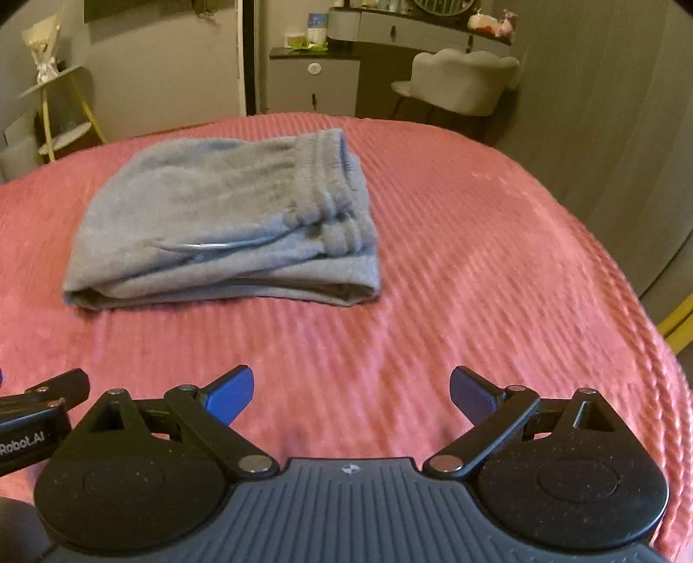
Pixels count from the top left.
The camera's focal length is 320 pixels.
In this image, the depth of the pale chair near (464, 80) is roughly 40.8 inches.
The elastic waistband near (329, 182) appears at a camera distance of 10.9 inches.
Relative to the camera, pixel (398, 193) sits at a depth of 16.5 inches.
Taking depth into account, pixel (169, 377) and the elastic waistband near (329, 182) are 8.5 inches apart.
The Euclidean distance from the grey cabinet near (314, 82) to pixel (108, 366) measures 54.1 inches.
The depth of pixel (169, 377) is 8.9 inches.
Comparing how far pixel (135, 239) and the grey cabinet near (314, 82) are from the camera, the farther is the grey cabinet near (314, 82).
Given pixel (108, 366) and pixel (431, 270), the farther one from the lens is pixel (431, 270).
